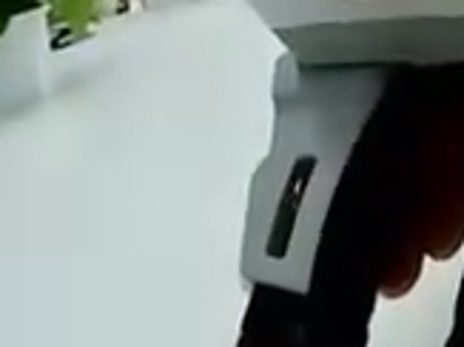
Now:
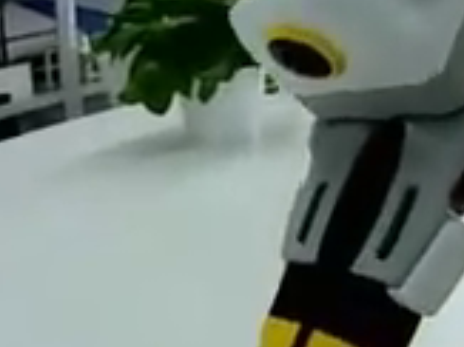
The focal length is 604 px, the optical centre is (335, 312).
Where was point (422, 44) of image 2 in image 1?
moved
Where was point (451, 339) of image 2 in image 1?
hidden
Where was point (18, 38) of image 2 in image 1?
out of view
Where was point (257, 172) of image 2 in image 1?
[47, 127]
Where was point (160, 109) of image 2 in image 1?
out of view
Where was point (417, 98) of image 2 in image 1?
moved
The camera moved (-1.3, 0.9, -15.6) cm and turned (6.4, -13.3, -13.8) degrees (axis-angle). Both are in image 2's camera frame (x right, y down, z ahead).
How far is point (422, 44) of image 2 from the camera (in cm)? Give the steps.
Match in image 1: it moved, so can't triangulate
Depth ≈ 16.5 cm
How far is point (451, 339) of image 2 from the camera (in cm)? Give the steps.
Match in image 1: hidden, so can't triangulate
Depth ≈ 40.6 cm
